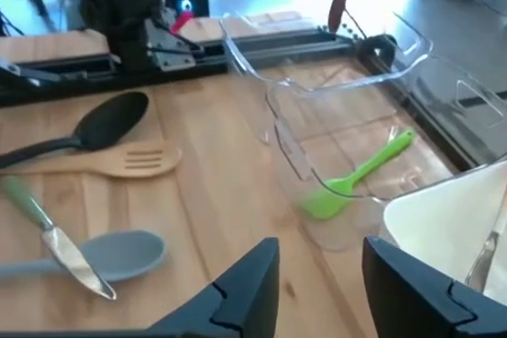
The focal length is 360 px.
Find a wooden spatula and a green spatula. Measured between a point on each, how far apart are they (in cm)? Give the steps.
Wooden spatula: at (141, 158), depth ≈ 43.4 cm
Green spatula: at (324, 204), depth ≈ 42.0 cm
Gap across the image ≈ 22.4 cm
Depth gap = 43.4 - 42.0 = 1.4 cm
Total distance = sqrt(gap across the image^2 + depth gap^2) = sqrt(22.4^2 + 1.4^2) = 22.4 cm
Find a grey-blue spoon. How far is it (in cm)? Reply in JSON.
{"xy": [123, 254], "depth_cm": 34.0}
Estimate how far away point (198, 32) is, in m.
0.625
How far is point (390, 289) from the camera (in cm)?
8.6
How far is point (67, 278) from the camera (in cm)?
33.6
